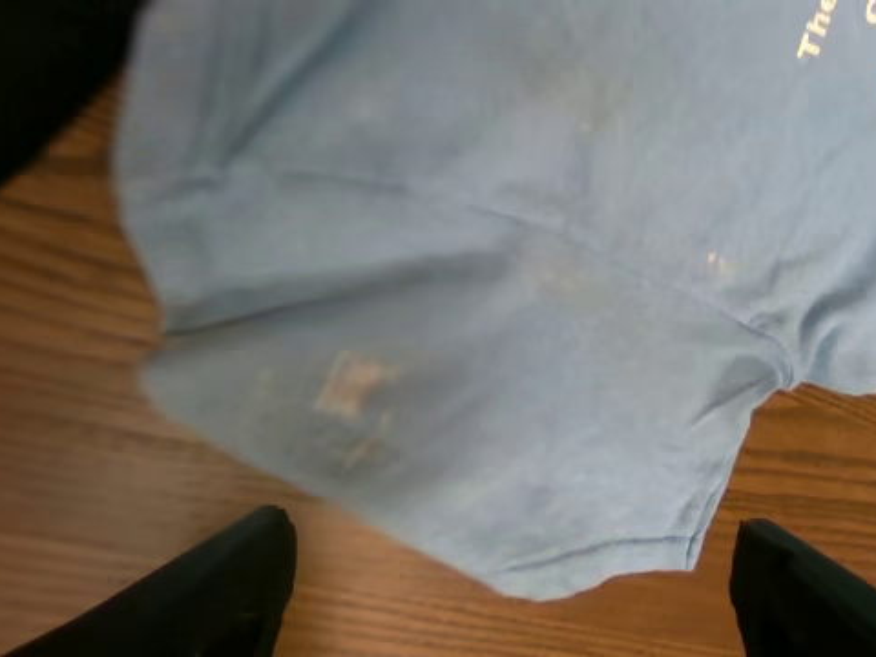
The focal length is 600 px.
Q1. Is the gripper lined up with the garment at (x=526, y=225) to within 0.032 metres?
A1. yes

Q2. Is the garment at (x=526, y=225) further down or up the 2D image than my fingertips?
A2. up

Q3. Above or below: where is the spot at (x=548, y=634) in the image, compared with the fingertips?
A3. below

